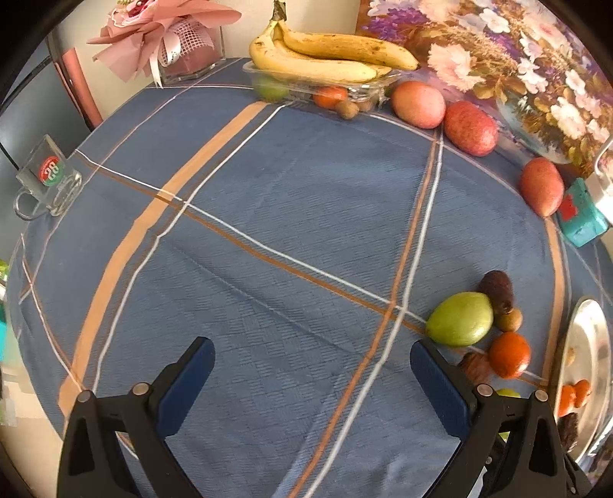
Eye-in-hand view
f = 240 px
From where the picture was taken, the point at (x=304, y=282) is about 165 millimeters away.
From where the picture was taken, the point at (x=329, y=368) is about 143 millimeters away.
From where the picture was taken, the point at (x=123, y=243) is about 173 millimeters away.
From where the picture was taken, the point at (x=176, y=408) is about 63 millimeters away.
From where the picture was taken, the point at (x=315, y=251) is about 174 millimeters away.
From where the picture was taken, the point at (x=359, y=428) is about 128 millimeters away.
